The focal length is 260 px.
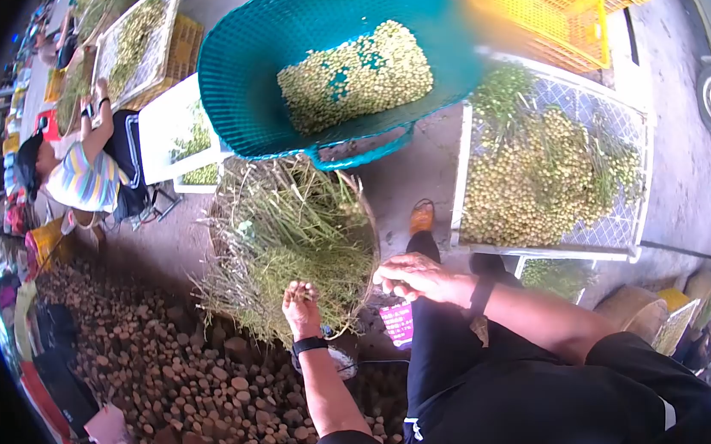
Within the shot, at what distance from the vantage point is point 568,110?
54.6 centimetres

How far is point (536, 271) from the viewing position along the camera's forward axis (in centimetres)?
89.4

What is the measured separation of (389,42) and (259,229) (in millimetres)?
826

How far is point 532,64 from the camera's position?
0.531 m

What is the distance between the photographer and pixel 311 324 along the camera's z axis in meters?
0.490

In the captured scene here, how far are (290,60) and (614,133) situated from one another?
4.033 feet

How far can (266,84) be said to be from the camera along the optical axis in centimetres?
86.8

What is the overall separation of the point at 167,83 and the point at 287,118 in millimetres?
666

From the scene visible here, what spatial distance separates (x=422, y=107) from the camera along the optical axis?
839mm

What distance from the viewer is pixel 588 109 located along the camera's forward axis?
0.529 m

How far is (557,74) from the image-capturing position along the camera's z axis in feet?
1.722

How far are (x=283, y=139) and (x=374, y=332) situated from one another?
951mm

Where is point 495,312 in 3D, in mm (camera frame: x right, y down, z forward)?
(192, 128, 315)

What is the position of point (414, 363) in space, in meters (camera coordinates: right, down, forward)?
(0.120, 0.307, 0.500)

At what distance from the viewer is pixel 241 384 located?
37.80 inches

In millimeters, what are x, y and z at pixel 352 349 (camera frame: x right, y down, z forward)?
(-20, 520, 990)

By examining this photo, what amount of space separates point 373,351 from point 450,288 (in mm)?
945
